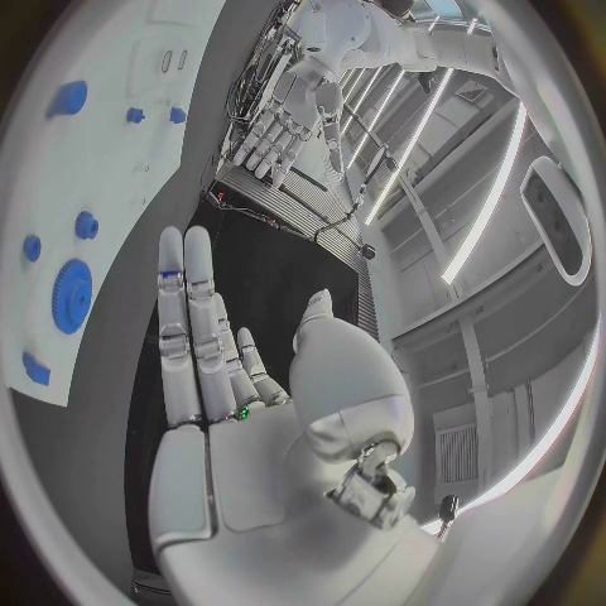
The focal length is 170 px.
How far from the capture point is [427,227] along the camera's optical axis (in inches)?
77.47

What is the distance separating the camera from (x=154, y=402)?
21.48 inches

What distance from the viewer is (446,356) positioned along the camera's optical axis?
1.760 metres

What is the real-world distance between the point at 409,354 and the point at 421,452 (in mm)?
1079

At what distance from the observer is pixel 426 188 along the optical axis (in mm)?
2404

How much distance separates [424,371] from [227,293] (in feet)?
8.547

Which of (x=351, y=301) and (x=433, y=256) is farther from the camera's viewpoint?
(x=433, y=256)

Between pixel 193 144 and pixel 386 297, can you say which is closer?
pixel 193 144

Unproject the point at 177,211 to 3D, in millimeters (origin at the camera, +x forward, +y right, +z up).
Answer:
(371, -330, 201)

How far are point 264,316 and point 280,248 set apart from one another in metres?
0.398

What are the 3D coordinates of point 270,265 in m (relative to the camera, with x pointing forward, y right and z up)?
(1.033, -0.169, 0.185)

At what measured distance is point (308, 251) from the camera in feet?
4.129

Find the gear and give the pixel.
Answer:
(71, 294)

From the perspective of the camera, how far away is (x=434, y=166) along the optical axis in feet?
7.786

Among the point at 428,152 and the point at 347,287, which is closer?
the point at 347,287

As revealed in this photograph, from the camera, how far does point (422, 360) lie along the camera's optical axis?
80.05 inches

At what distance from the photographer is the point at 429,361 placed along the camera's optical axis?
194.3 centimetres

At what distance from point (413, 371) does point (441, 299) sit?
1.046 m
